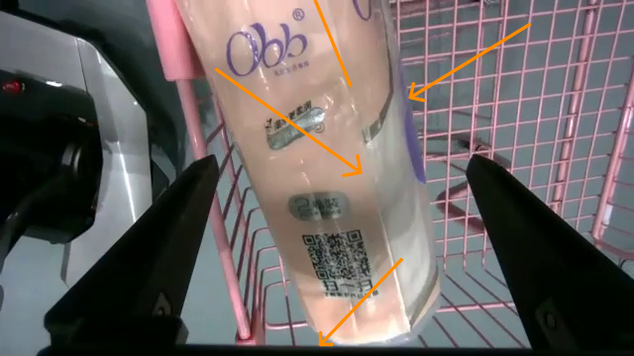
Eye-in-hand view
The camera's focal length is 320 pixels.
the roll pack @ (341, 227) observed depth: 14.3cm
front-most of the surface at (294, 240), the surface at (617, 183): the surface at (294, 240)
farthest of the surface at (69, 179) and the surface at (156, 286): the surface at (69, 179)
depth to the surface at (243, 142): 13.2cm
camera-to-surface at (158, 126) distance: 55.4cm
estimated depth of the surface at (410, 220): 15.8cm
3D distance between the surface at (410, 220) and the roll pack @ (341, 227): 3.9cm
